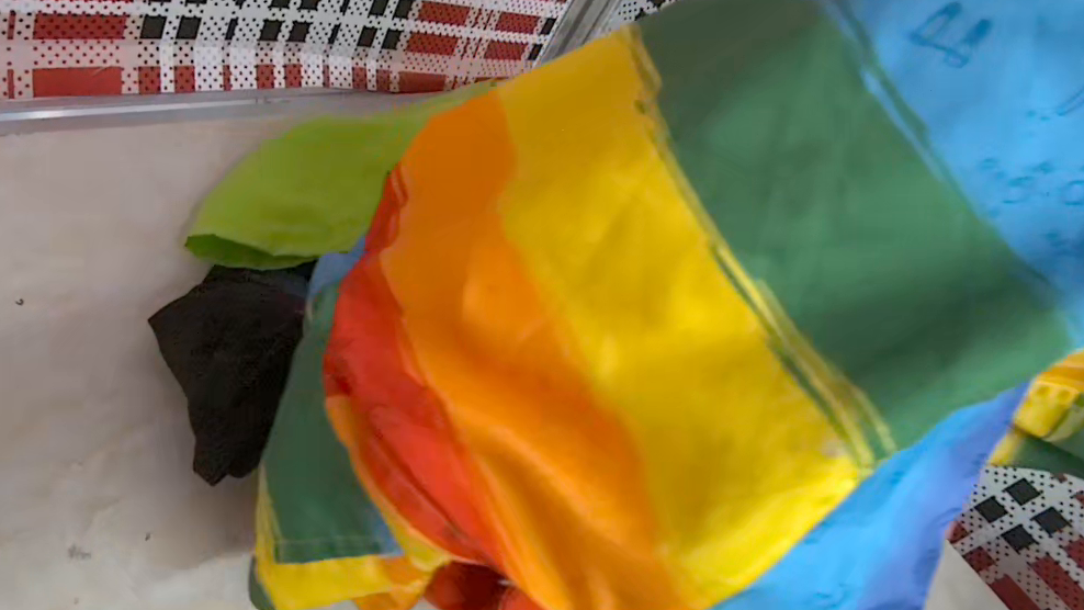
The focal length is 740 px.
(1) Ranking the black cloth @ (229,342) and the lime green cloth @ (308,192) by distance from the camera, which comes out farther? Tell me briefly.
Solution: The lime green cloth is the more distant one.
